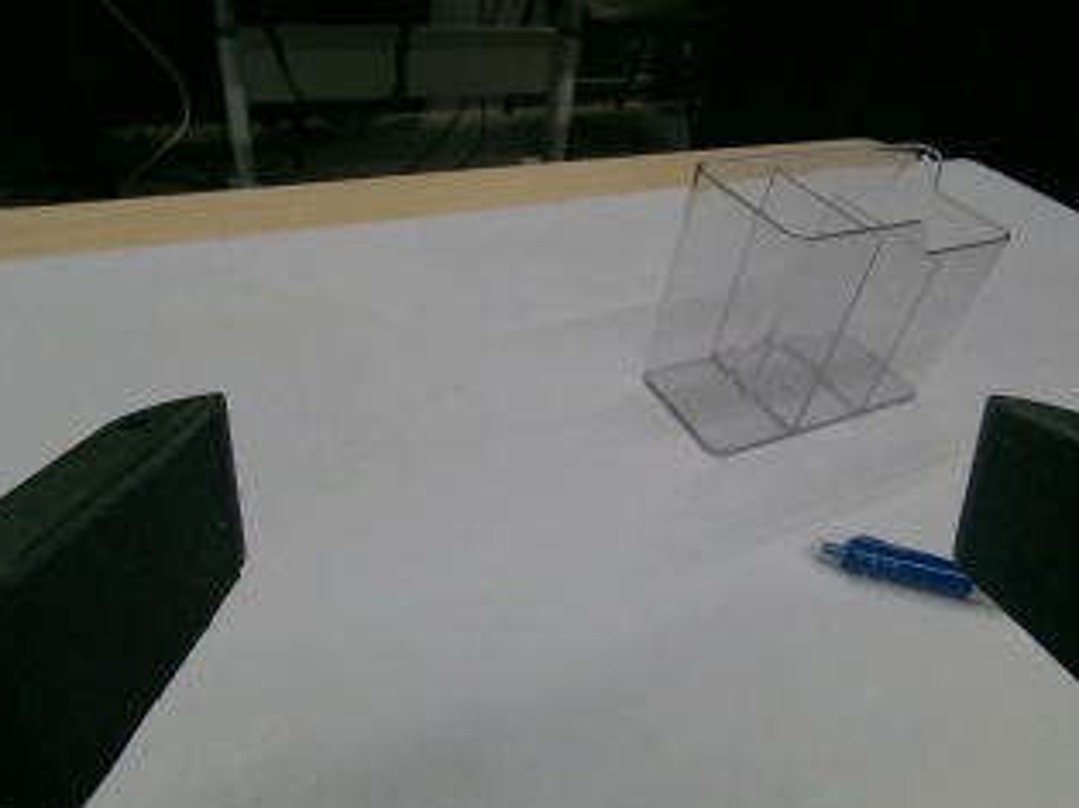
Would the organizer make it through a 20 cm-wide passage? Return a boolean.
true
